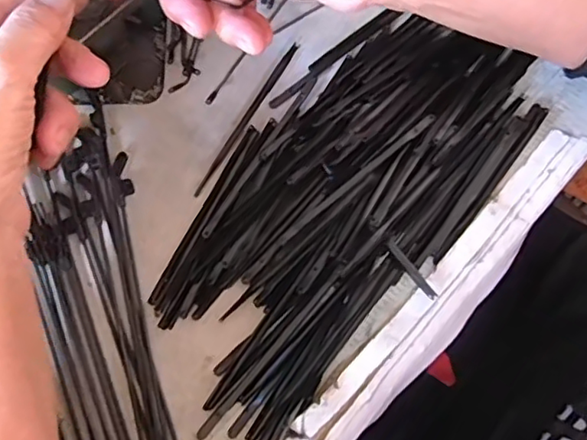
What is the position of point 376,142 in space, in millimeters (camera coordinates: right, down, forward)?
(40, -38, 290)

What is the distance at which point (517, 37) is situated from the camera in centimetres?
28.1

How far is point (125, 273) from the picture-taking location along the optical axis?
28.1 cm

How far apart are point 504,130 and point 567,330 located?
207 mm

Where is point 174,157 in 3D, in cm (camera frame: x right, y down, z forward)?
(-6.0, -3.2, 29.8)

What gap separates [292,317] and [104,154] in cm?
12.3

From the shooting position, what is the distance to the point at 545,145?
1.006 ft

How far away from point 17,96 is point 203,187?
0.106 metres

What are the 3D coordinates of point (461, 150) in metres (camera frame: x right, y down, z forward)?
(0.083, -0.035, 0.298)

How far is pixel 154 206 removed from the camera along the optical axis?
0.289m

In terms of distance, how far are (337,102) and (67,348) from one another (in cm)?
17.2

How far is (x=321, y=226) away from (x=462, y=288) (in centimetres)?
7.2

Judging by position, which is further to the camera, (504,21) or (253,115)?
(253,115)

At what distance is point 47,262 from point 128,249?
38mm

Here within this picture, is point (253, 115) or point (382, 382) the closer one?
point (382, 382)

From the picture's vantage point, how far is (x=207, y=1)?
263mm

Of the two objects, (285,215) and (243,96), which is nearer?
(285,215)

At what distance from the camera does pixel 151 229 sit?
0.286 metres

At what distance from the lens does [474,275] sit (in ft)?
0.932

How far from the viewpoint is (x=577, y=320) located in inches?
17.50

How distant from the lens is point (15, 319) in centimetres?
20.2
